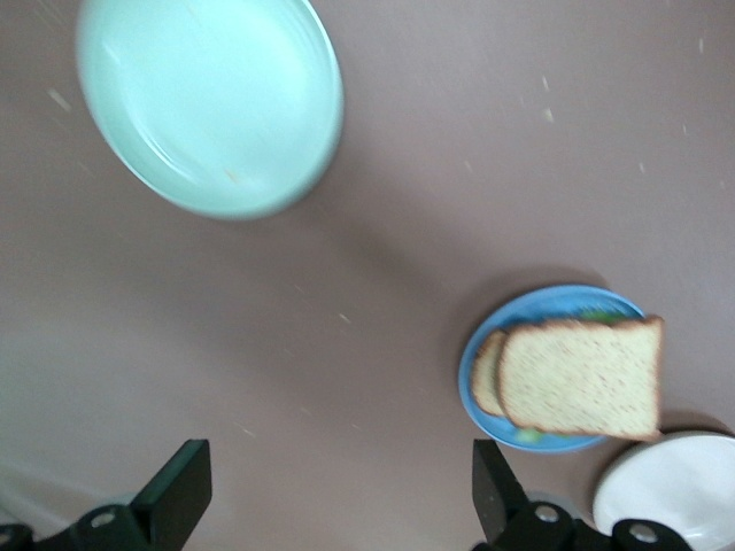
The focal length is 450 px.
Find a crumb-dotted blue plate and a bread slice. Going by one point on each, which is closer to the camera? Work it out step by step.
Crumb-dotted blue plate: at (213, 96), depth ≈ 36.1 cm
Bread slice: at (572, 378), depth ≈ 41.2 cm
Compare the depths: 36.1 < 41.2
Closer to the camera: crumb-dotted blue plate
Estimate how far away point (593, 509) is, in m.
0.55
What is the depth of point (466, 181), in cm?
39.1
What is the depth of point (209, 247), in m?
0.42
